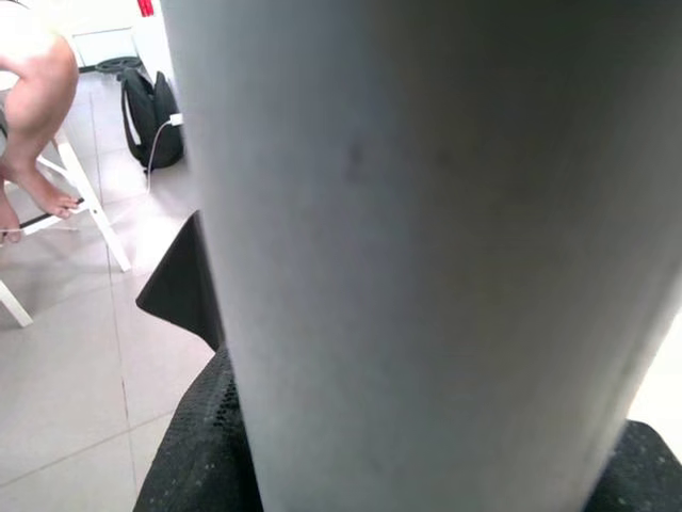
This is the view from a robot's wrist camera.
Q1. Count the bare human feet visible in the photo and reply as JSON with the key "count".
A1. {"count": 2}

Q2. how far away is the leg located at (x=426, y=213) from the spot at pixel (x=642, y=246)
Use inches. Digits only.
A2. 1.0

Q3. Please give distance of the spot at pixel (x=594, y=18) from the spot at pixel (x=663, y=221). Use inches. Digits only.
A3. 0.9

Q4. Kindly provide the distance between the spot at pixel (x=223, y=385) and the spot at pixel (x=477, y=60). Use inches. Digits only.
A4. 2.3

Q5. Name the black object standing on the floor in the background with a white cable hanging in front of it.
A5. A backpack

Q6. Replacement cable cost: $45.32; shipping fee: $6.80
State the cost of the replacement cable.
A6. The replacement cable costs $45.32.

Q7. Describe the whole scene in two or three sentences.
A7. A large, smooth grey object fills the middle of the view, with dark textured material near the bottom edge. Behind it is a pale tiled floor with a black backpack standing on it. At the left, a barefoot person rests their feet on a white-framed seat.

